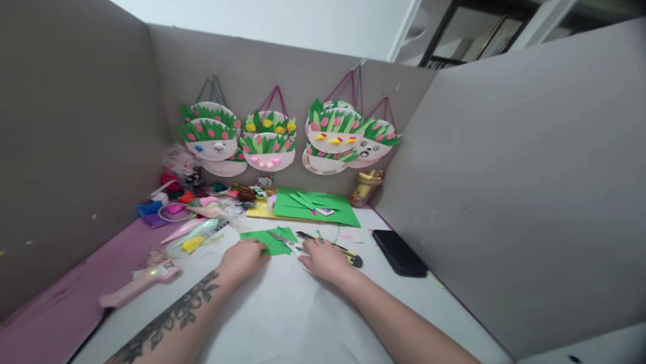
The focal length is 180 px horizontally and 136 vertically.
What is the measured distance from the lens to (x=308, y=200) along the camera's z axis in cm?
65.8

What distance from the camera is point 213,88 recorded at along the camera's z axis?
46.6 cm

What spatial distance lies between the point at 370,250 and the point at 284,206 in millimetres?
308

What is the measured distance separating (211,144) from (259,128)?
16.9 cm

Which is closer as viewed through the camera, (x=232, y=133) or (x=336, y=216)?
(x=232, y=133)

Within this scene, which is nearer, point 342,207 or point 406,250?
point 406,250

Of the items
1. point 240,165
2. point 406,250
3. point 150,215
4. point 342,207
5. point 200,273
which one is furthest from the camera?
point 342,207

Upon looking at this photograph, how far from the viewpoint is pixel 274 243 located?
1.481 feet

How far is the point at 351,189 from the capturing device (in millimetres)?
767

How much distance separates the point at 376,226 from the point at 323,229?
0.647 feet

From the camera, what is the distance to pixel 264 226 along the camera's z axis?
50.5cm

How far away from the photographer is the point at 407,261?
505 millimetres

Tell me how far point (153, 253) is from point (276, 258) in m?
0.264

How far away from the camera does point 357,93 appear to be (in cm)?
53.4

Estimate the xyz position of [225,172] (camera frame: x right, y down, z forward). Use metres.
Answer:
(-0.359, -0.049, 0.615)

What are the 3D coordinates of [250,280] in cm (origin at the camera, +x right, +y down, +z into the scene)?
(-13.4, 24.4, 31.0)

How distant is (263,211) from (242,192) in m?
0.116

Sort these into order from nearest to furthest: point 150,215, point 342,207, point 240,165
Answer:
1. point 150,215
2. point 240,165
3. point 342,207

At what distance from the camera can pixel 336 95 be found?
0.551 metres

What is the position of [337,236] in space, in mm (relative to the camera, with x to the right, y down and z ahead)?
(40, 215, 540)

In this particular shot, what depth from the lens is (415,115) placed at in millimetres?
641

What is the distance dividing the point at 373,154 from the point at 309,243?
0.456 m

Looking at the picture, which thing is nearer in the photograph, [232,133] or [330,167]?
[232,133]
